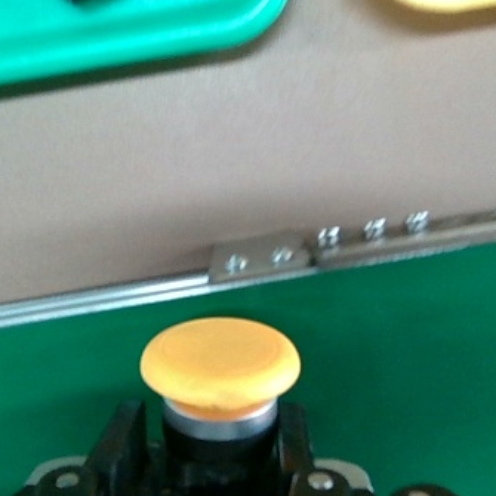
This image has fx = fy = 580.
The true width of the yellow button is 0.041 m.
